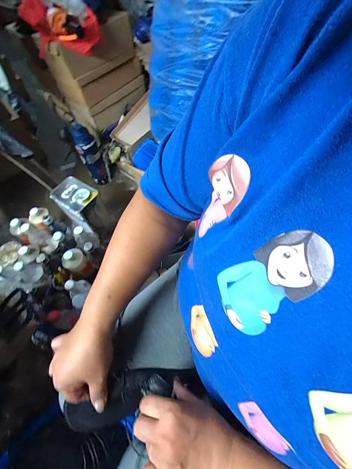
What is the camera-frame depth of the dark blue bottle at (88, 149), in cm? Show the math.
Edge pixels: (74, 122), (106, 184)
Real size parallel to the image plane ≈ 32.1 cm
Apparent size = √((106 − 74)² + (184 − 122)²) = 70 px
Focal length ≈ 210 px
Depth = focal length × real size / apparent size = 210 × 32.1 / 70 = 96.3 cm
